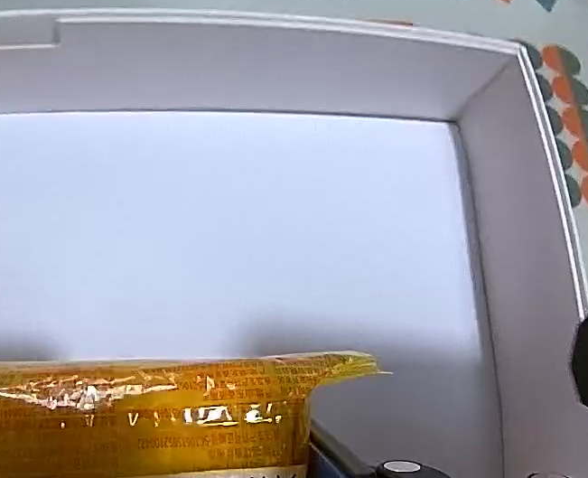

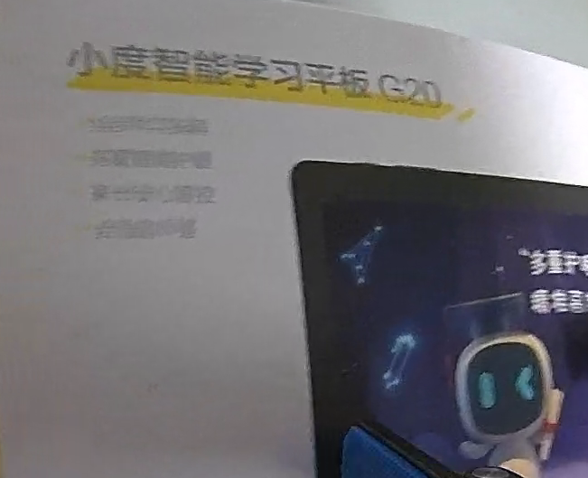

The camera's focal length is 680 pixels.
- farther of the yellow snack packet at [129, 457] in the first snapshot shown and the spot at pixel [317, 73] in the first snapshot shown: the spot at pixel [317, 73] in the first snapshot shown
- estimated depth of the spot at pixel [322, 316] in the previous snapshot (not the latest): 0.247 meters
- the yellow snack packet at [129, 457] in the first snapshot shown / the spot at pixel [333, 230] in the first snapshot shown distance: 0.155 meters
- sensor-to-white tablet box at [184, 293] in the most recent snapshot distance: 0.141 meters
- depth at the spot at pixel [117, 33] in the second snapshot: 0.150 meters
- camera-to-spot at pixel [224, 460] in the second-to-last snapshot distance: 0.122 meters
